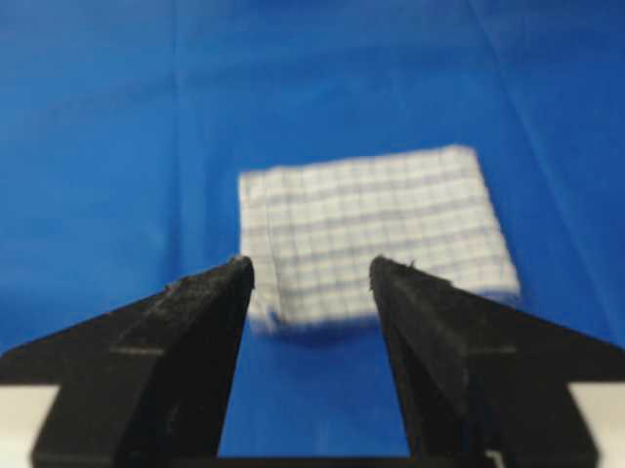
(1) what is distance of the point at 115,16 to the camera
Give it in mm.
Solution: 598 millimeters
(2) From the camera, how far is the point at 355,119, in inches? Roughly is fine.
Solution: 20 inches
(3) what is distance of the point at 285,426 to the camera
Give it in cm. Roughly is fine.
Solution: 37 centimeters
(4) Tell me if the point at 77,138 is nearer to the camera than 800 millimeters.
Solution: yes
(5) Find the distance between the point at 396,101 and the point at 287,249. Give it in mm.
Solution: 165 millimeters
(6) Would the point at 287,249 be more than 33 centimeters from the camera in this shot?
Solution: yes
